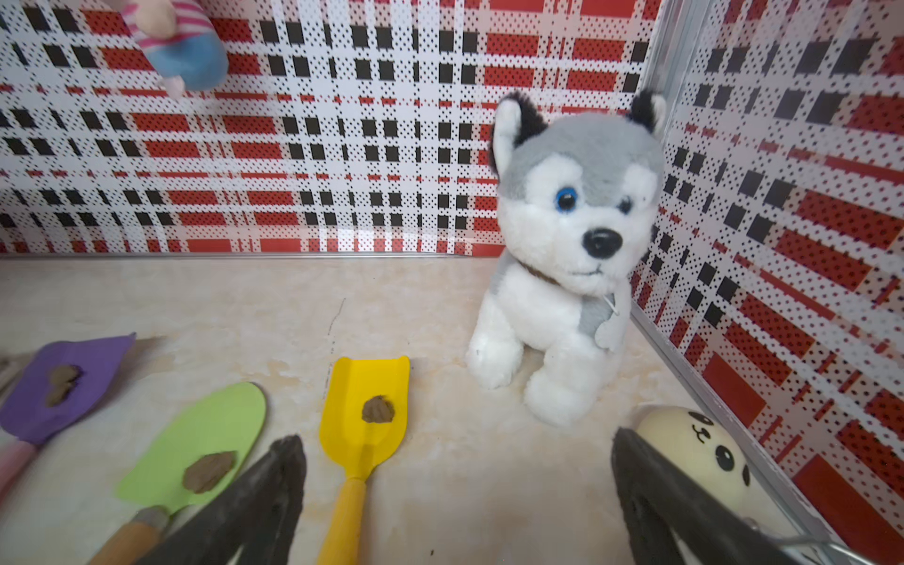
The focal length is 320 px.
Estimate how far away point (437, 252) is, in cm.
56.3
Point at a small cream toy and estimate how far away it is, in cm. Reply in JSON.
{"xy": [694, 450], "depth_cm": 21.6}
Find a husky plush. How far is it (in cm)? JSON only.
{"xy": [561, 244], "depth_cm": 20.0}
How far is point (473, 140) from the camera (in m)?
0.48
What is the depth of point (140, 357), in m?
0.32
